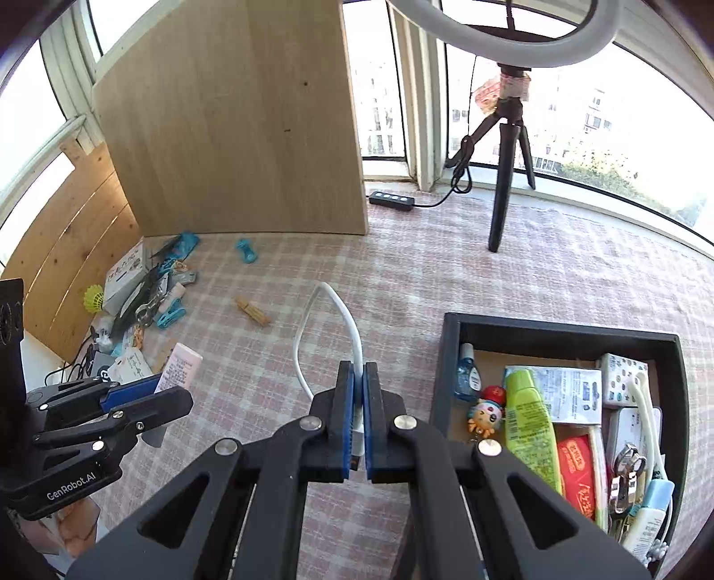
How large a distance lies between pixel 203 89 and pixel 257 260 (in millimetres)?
269

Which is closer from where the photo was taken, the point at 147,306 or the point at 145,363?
the point at 145,363

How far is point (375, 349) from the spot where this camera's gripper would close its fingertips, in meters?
0.146

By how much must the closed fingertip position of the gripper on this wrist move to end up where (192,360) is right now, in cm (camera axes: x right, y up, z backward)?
(-9.9, 0.0, -0.8)

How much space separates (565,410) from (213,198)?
53.1cm

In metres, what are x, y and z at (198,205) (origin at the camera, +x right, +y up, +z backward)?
(-0.274, 0.159, -0.395)

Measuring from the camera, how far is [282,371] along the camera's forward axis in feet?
0.901

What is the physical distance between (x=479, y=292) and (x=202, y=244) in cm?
44.4

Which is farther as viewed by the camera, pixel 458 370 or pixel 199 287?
pixel 199 287

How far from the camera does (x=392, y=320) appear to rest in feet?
0.946

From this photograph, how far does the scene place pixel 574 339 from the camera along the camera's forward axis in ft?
0.653

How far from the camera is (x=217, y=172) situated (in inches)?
13.41

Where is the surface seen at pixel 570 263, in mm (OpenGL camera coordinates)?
(284, 45, -285)

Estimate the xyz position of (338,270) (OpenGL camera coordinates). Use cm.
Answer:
(-2.4, 3.4, -33.8)

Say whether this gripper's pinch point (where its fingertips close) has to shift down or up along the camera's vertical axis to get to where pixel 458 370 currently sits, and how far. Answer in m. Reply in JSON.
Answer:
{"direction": "down", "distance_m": 0.027}

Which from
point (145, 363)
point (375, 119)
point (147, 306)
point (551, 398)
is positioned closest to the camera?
point (551, 398)

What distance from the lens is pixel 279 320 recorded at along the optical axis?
1.022ft

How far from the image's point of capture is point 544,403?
0.633ft

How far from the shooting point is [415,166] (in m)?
0.389

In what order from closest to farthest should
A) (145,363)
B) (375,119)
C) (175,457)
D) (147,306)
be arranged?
(175,457) → (145,363) → (147,306) → (375,119)

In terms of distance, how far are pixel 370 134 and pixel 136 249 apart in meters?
0.502

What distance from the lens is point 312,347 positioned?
285mm

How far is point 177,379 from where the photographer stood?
13.1 centimetres

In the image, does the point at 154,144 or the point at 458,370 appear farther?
the point at 154,144

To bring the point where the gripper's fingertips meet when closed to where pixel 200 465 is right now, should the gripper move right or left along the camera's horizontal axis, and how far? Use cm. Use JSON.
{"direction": "left", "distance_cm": 4.4}

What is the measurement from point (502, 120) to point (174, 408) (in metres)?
0.390

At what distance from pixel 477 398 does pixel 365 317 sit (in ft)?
0.472
